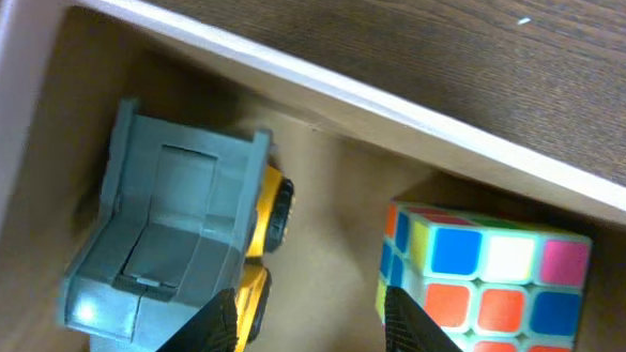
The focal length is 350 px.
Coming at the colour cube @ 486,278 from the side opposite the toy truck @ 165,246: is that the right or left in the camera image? Right.
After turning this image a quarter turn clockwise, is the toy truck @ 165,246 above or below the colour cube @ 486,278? Above.
